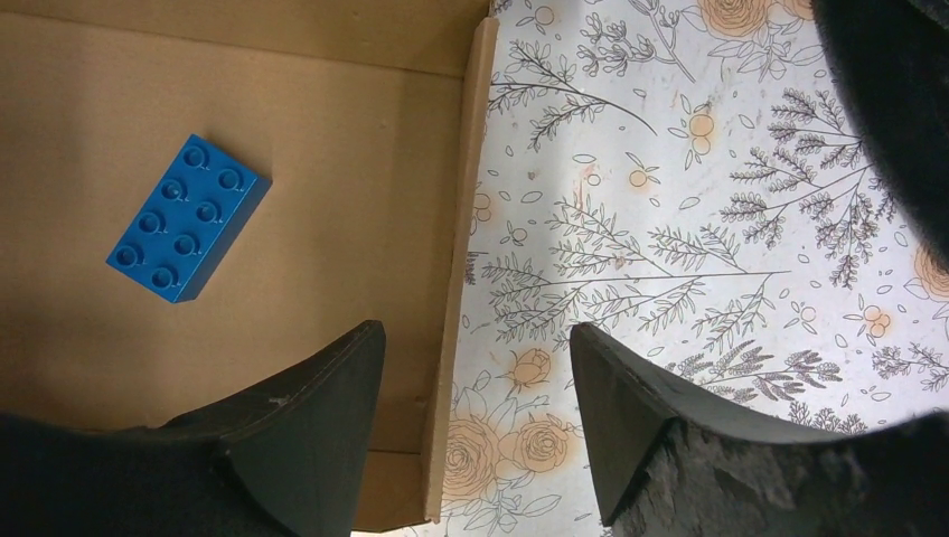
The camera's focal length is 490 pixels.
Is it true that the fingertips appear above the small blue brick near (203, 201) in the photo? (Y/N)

N

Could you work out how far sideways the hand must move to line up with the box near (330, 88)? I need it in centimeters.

left by 6.7 cm

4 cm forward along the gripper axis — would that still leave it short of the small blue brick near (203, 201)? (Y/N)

Y

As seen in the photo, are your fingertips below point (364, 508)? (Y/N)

N

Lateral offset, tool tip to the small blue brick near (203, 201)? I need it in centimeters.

left by 11.1 cm

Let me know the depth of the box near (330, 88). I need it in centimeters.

about 22.0 cm

